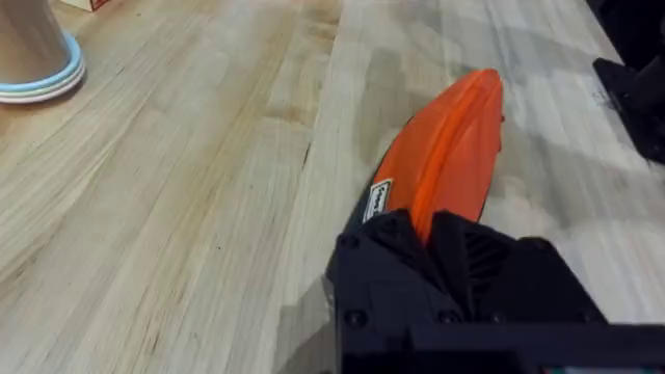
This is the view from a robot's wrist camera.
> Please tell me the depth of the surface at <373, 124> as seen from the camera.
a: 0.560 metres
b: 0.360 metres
b
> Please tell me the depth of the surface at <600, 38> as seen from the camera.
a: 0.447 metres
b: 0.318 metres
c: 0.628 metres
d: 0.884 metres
c
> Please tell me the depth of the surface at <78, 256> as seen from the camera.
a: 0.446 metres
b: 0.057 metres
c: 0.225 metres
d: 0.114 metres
c
